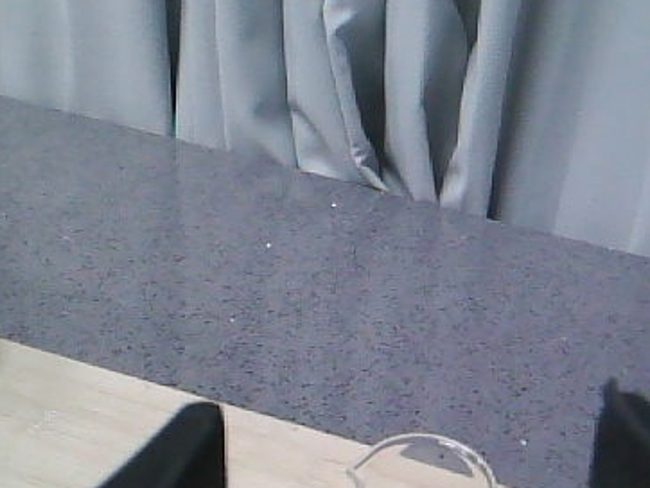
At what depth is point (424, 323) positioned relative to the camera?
540 mm

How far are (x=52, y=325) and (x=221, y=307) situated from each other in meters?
0.093

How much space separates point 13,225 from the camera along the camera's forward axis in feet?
2.033

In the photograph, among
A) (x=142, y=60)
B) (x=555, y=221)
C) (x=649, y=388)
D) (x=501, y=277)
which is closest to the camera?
(x=649, y=388)

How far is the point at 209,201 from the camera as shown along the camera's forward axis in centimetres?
67.3

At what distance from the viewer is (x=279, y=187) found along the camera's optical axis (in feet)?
2.318

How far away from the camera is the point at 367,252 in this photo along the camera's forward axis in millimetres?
620

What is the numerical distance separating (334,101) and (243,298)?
0.687 ft

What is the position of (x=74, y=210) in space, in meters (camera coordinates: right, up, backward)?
(-0.175, 0.024, -0.645)

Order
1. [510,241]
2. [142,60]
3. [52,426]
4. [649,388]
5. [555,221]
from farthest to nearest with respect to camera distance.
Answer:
1. [142,60]
2. [555,221]
3. [510,241]
4. [649,388]
5. [52,426]

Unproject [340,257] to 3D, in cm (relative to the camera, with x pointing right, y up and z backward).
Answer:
(1.1, -0.9, -60.9)

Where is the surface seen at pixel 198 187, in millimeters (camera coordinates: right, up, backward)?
(-97, 44, -695)

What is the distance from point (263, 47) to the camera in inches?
28.05

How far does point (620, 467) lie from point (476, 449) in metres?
0.344

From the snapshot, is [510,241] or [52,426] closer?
[52,426]

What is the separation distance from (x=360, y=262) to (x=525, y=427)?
18.9 centimetres

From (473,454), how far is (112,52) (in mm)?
567

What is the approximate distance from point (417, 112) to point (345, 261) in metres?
0.137

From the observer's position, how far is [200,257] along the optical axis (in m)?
0.596

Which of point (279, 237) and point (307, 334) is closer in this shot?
point (307, 334)

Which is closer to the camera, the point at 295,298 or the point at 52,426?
the point at 52,426

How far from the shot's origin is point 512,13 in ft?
1.998

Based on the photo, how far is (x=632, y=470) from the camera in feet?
0.324
